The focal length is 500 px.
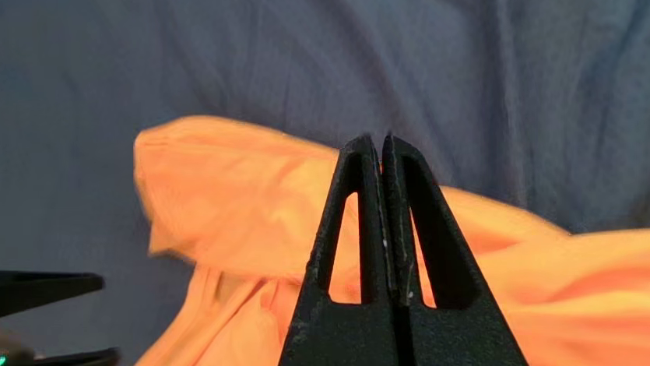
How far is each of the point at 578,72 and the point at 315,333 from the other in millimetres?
314

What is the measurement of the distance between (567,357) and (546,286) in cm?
4.1

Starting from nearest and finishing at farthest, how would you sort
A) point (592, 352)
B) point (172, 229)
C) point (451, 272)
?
point (451, 272) → point (592, 352) → point (172, 229)

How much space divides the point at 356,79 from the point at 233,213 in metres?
0.137

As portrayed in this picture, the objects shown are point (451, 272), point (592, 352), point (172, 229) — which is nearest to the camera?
point (451, 272)

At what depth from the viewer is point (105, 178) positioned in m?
0.429

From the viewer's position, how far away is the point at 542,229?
0.297 metres

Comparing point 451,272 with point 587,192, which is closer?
point 451,272

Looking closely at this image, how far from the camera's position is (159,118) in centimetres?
42.9

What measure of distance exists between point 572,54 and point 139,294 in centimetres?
35.7

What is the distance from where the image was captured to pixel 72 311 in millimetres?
407

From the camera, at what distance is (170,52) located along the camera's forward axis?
1.448 ft

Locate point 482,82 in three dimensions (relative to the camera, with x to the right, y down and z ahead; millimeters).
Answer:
(110, -70, 347)

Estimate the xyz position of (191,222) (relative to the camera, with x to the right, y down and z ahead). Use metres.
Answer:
(-0.098, 0.028, 0.368)

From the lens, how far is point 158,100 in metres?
0.435

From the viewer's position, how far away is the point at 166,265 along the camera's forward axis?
0.390m

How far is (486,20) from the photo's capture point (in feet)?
1.162

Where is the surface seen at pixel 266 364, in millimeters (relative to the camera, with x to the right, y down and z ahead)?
(-39, 121, 339)

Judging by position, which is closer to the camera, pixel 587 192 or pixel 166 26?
pixel 587 192

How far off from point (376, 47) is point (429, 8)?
0.048m

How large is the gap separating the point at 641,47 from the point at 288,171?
251 mm

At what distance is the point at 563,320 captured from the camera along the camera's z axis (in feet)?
0.886

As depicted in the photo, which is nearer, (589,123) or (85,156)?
(589,123)
